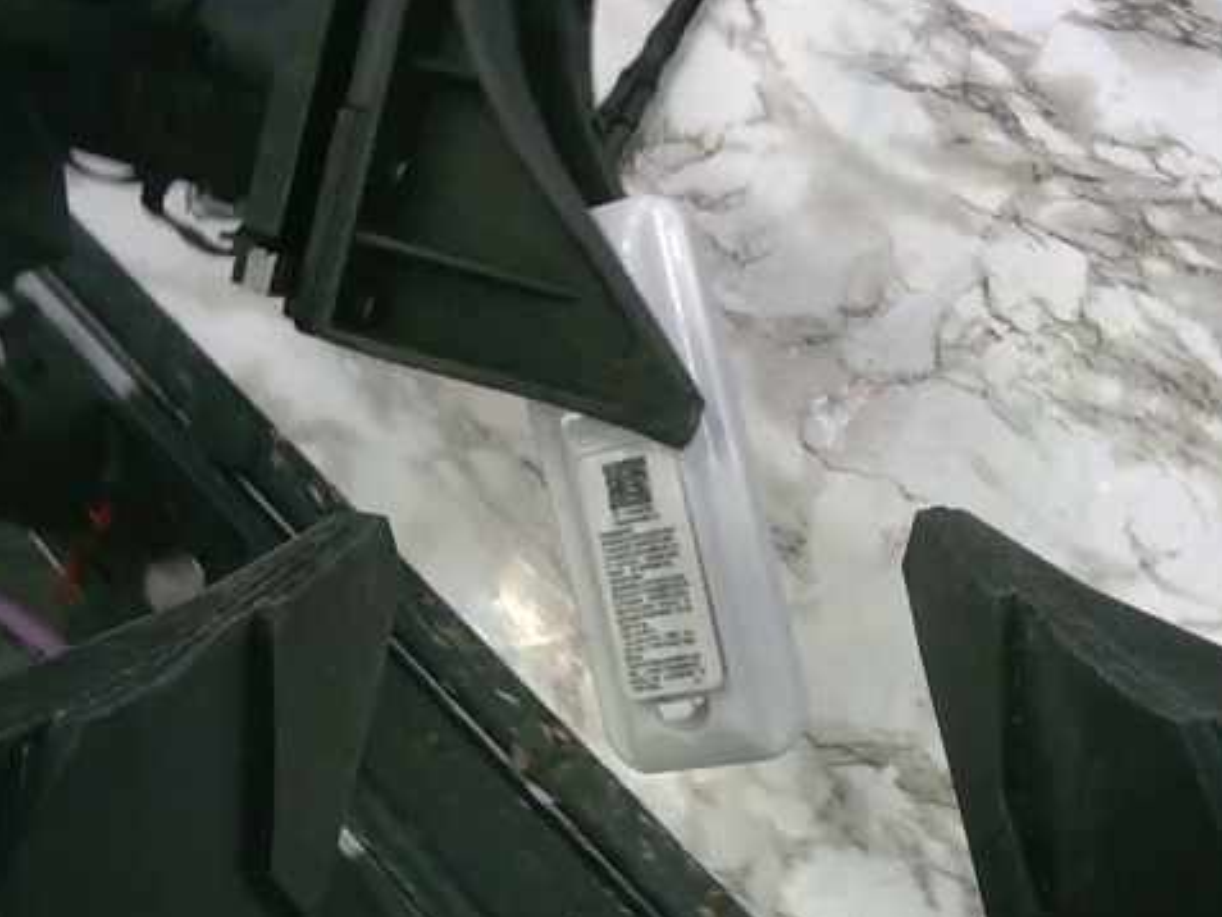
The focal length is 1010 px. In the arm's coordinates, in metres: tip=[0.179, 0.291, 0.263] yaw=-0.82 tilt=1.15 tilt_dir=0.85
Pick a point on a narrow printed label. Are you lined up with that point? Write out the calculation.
Narrow printed label: at (636, 508)
Spot straight below the gripper: (738, 585)
Offset right in the picture: about -0.021 m
Offset up in the picture: about 0.017 m
Picture right, in the arm's axes = (cos(yaw), sin(yaw)) = (cos(-0.82), sin(-0.82)) = (0.682, -0.731)
Picture up, in the arm's axes = (-sin(yaw), cos(yaw)) = (0.731, 0.682)
Move = offset right * picture right + offset up * picture up = -0.021 * (0.682, -0.731) + 0.017 * (0.731, 0.682) = (-0.002, 0.027) m
Target = tip + move = (0.179, 0.291) + (-0.002, 0.027) = (0.177, 0.318) m
Length of the move = sqrt((-0.002)^2 + 0.027^2) = 0.027 m
Lined up (within 0.02 m)? 0.027 >= 0.02, so no
